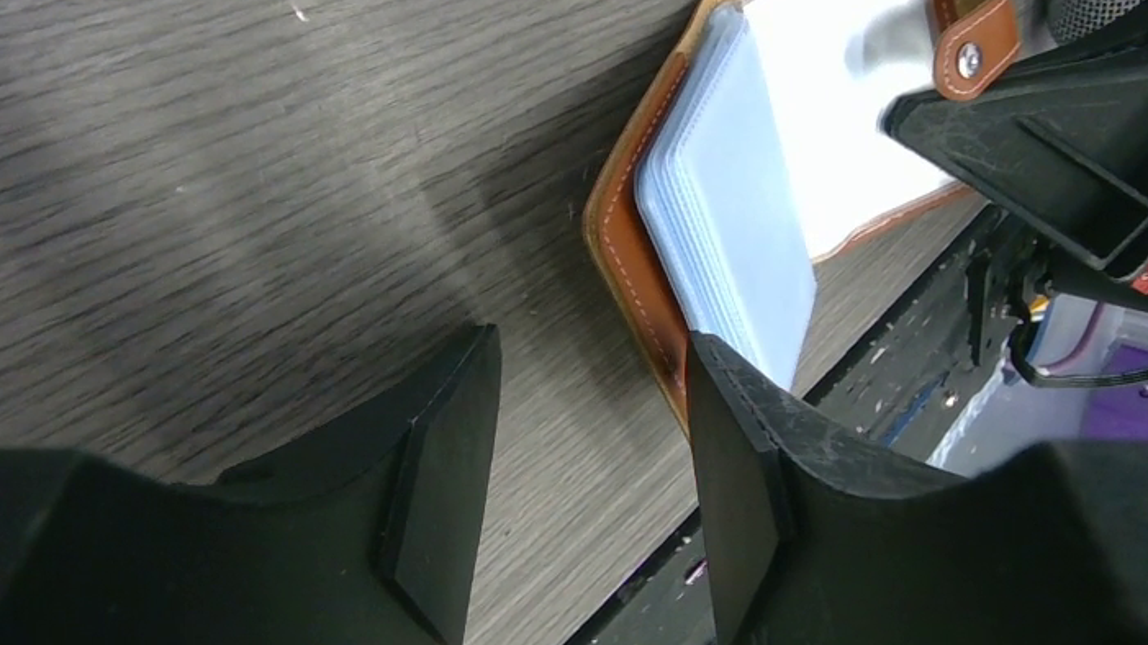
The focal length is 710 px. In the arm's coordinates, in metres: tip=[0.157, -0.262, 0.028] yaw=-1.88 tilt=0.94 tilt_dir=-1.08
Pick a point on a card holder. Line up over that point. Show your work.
Card holder: pixel (971, 15)
Spot straight below the gripper: (534, 325)
Error right in the picture ≈ 0.118 m
Error up in the picture ≈ 0.072 m
Picture right, in the arm's axes = (cos(yaw), sin(yaw)) = (cos(-1.88), sin(-1.88)) = (-0.304, -0.953)
Picture up, in the arm's axes = (-sin(yaw), cos(yaw)) = (0.953, -0.304)
Move = error right * picture right + error up * picture up = 0.118 * (-0.304, -0.953) + 0.072 * (0.953, -0.304) = (0.033, -0.134) m
Target = tip + move = (0.157, -0.262) + (0.033, -0.134) = (0.190, -0.396) m
Distance to move = sqrt(0.033^2 + (-0.134)^2) = 0.138 m
Lined up already (within 0.02 m)? 0.138 >= 0.02, so no
